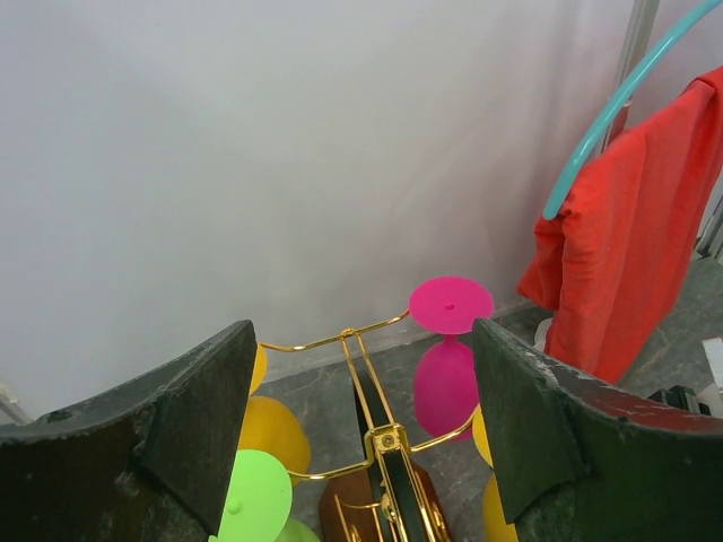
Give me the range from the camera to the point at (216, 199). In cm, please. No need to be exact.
49 cm
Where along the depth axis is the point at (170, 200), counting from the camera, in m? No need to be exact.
0.48 m
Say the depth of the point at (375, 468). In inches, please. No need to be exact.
11 in
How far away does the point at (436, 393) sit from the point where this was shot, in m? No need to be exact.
0.45 m
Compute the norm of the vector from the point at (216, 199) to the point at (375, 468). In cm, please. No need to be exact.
34 cm
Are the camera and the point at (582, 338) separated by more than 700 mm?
no
